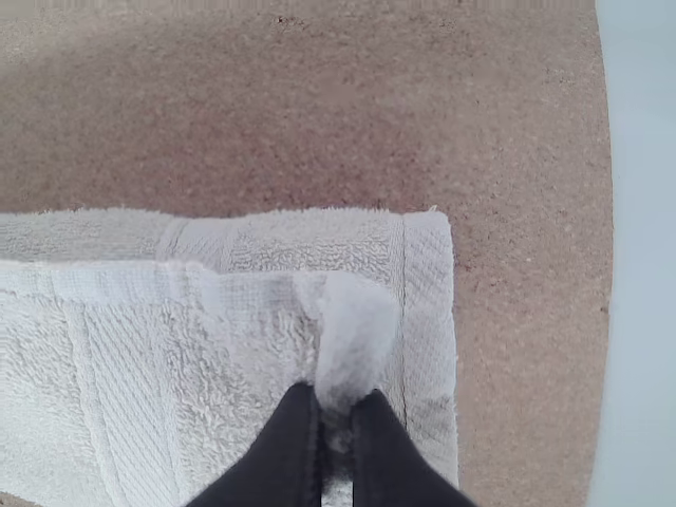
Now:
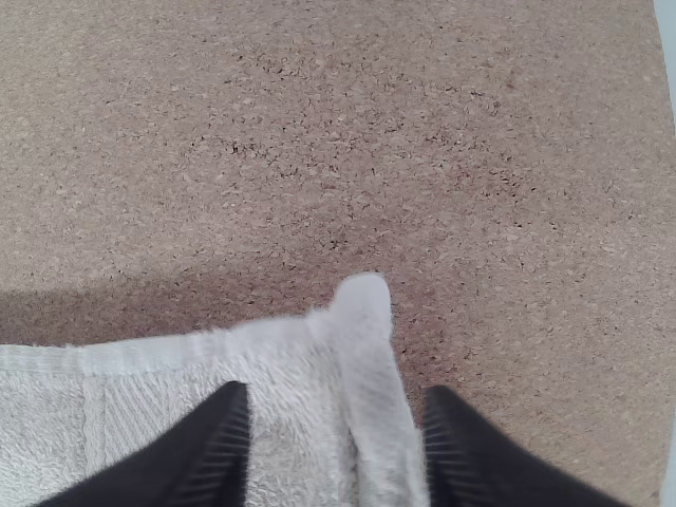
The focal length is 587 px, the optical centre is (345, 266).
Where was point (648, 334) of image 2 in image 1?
[581, 168]
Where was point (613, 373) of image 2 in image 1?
[554, 192]
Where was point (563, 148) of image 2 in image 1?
[508, 36]
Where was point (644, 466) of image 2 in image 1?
[591, 277]
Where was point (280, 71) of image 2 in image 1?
out of view
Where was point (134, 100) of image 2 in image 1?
out of view
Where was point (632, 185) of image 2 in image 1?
[562, 64]
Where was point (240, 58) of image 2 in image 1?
out of view
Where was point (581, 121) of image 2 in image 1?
[523, 21]
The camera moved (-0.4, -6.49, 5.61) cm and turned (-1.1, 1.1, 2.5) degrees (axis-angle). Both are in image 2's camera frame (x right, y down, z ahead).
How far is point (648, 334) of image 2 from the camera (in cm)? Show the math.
Same point in image 1: (581, 168)
Lens distortion: too large to triangulate
Estimated depth ≈ 14.7 cm
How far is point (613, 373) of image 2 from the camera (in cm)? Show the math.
Same point in image 1: (554, 192)
Lens distortion: too large to triangulate
Estimated depth ≈ 14.7 cm
